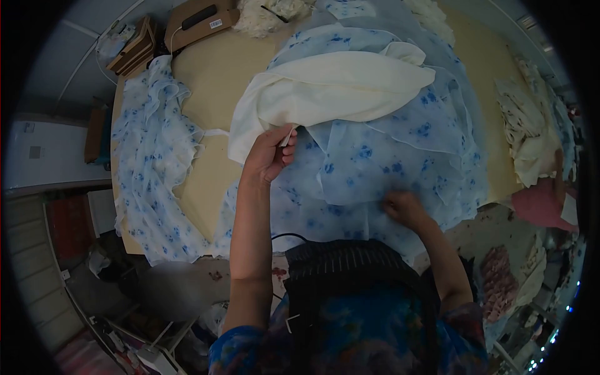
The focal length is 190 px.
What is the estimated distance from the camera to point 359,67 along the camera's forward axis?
0.983ft

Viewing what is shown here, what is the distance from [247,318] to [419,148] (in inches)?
19.21

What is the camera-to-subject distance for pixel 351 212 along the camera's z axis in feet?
1.477

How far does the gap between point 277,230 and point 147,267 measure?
237.5 centimetres

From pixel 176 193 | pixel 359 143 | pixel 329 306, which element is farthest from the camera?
pixel 176 193

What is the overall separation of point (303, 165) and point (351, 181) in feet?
0.355

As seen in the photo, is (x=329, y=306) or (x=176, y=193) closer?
(x=329, y=306)

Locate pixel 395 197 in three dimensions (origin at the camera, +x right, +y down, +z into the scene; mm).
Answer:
(218, 6, 392)

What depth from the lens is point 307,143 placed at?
1.408ft

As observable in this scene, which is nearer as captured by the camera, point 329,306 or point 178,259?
point 329,306

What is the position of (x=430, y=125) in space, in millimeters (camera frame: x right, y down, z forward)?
(285, -151, 323)

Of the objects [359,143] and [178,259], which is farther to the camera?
[178,259]

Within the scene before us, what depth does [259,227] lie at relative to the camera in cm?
35.2

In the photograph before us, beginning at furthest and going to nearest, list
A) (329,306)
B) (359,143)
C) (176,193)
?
(176,193) > (359,143) > (329,306)

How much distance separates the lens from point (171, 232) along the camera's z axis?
598mm

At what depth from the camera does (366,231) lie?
43.5 centimetres

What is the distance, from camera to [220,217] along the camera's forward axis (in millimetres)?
571

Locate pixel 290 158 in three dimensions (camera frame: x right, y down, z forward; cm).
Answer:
(-1.4, -7.1, 36.6)

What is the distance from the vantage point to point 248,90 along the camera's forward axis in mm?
404

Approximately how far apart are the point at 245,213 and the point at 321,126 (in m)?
0.232

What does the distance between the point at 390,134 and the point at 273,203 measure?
0.333 meters

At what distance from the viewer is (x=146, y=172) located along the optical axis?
53.4 cm

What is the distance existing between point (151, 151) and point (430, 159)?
84.9cm
